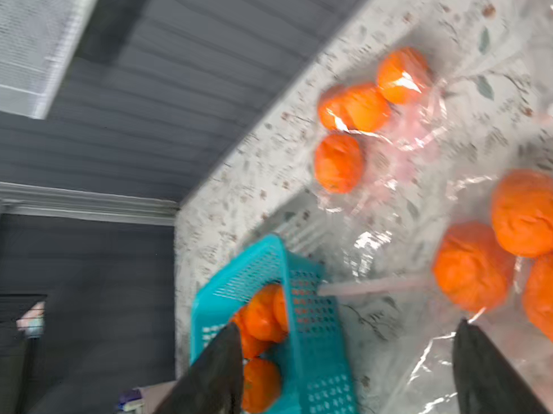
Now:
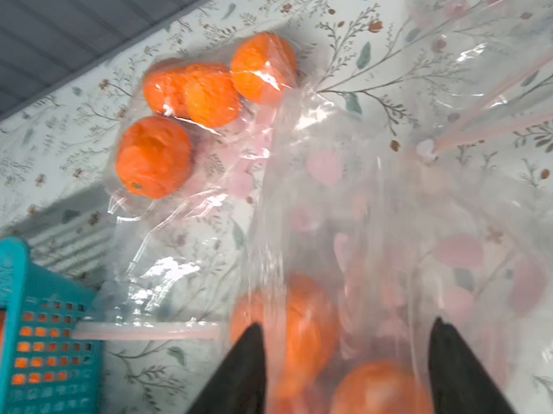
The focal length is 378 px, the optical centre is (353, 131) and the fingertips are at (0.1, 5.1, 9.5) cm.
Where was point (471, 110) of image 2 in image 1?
out of view
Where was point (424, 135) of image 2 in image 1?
[552, 97]
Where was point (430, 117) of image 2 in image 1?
out of view
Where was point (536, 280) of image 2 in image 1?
out of view
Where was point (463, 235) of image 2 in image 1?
out of view
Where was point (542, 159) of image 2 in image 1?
out of view
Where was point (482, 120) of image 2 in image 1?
out of view
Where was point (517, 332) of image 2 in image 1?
out of view
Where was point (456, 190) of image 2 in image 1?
out of view
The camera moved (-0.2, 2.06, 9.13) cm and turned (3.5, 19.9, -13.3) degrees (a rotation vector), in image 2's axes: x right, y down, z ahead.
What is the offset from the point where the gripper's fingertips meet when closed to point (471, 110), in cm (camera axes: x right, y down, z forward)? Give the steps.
In image 1: out of view, so can't triangulate
Depth ≈ 33.1 cm
Right of the camera = (x - centre x) × depth / focal length = (471 - 353) × 33.1 / 378 = 10.3 cm
Down from the camera = (y - centre y) × depth / focal length = (110 - 131) × 33.1 / 378 = -1.8 cm
From the fingertips = (right, down, depth) - fingertips = (10.3, -1.8, 33.1) - (0.1, 5.1, 9.5) = (10.2, -6.9, 23.6) cm
If I closed now, would that point be between the fingertips? no
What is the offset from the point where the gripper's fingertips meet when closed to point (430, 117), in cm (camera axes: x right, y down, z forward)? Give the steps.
In image 1: out of view, so can't triangulate
Depth ≈ 34.4 cm
Right of the camera = (x - centre x) × depth / focal length = (430 - 353) × 34.4 / 378 = 7.0 cm
Down from the camera = (y - centre y) × depth / focal length = (117 - 131) × 34.4 / 378 = -1.3 cm
From the fingertips = (right, down, depth) - fingertips = (7.0, -1.3, 34.4) - (0.1, 5.1, 9.5) = (6.9, -6.4, 24.9) cm
If I closed now, would that point be between the fingertips? no
